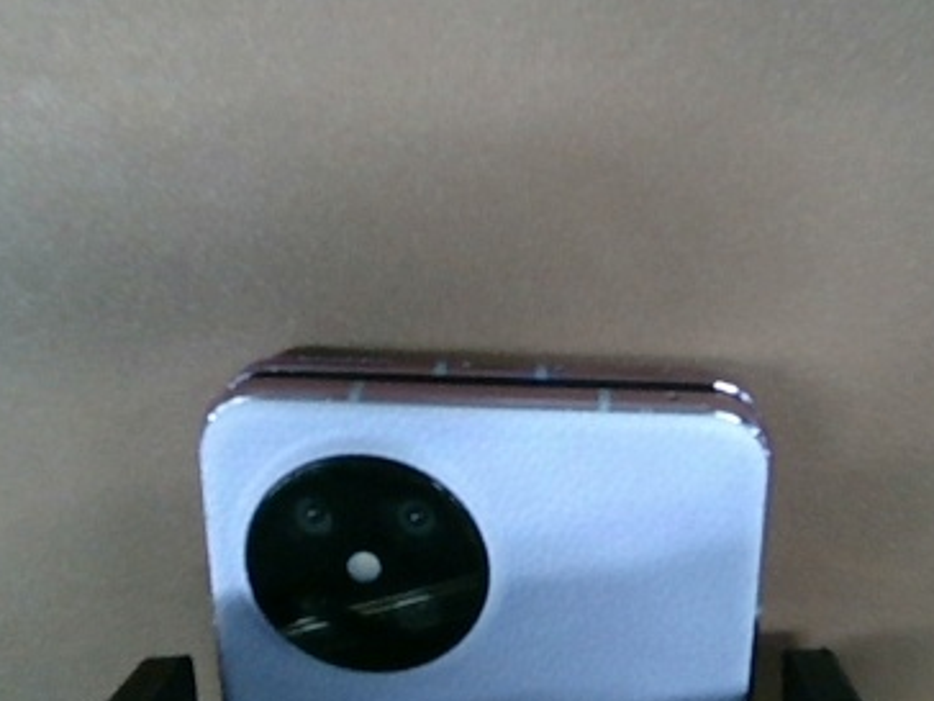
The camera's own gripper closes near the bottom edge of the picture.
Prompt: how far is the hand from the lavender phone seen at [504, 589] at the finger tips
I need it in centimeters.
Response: 4.4 centimeters

